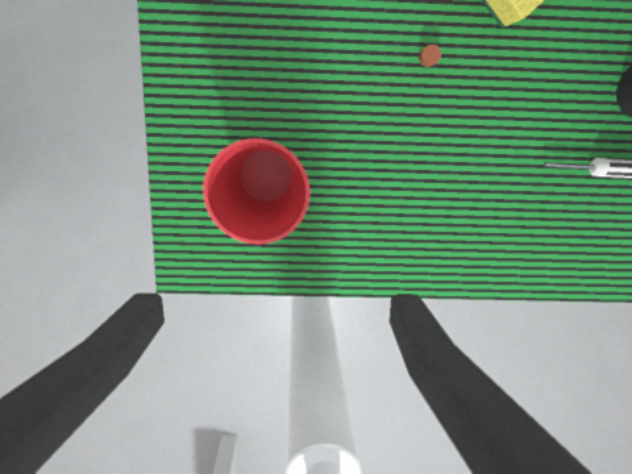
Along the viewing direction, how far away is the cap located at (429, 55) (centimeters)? 39.0 centimeters
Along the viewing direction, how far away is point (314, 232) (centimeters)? 44.0 centimeters
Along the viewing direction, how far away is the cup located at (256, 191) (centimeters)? 42.2 centimeters
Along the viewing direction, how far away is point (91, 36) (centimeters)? 114.6 centimeters
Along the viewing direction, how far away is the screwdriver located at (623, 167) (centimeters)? 41.8 centimeters
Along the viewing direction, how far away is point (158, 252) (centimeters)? 43.8 centimeters
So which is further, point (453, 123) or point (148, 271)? Point (148, 271)
